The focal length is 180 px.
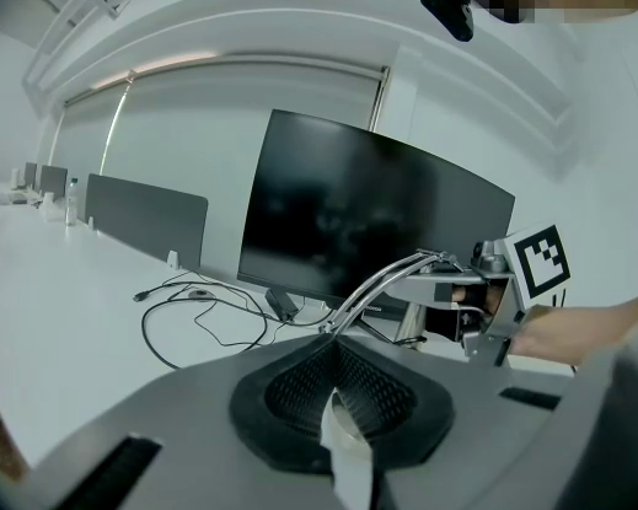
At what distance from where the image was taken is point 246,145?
74.0 centimetres

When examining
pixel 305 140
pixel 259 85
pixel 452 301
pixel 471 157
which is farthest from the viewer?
pixel 259 85

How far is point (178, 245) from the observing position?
54.5cm

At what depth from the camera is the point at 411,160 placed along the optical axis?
1.042 ft

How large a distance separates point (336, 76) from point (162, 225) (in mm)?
951

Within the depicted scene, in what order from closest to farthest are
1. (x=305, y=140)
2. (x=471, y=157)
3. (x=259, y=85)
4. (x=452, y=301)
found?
(x=452, y=301)
(x=305, y=140)
(x=471, y=157)
(x=259, y=85)

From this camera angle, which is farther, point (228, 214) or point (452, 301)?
point (228, 214)

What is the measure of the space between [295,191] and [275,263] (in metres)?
0.152

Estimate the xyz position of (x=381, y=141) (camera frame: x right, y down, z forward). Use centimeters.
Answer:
(11.9, -22.1, 31.3)

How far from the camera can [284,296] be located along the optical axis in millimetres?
492

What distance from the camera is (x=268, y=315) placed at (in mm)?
461

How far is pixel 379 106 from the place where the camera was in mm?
634

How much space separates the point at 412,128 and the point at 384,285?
0.624 metres

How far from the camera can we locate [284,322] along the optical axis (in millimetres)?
450

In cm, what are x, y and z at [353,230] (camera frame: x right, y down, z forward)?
(6.7, -4.9, 35.8)

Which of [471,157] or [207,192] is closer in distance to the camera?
[471,157]

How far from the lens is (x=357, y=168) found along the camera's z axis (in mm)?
329

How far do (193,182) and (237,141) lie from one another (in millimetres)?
295

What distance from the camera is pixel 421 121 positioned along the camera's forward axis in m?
0.502

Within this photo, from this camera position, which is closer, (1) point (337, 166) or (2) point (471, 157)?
(1) point (337, 166)

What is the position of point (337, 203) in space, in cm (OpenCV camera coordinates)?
(3.5, -10.0, 34.7)

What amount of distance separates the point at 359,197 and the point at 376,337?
1.148 ft

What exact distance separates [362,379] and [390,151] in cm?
37.4
